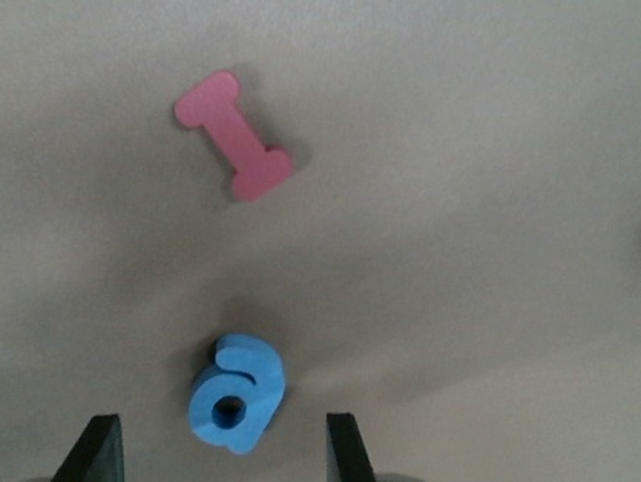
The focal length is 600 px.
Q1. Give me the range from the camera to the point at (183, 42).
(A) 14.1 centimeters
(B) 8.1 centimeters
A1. (A) 14.1 centimeters

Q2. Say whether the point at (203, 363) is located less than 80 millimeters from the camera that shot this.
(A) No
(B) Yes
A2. (A) No

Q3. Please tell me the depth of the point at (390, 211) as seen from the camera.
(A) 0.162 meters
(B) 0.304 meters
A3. (A) 0.162 meters

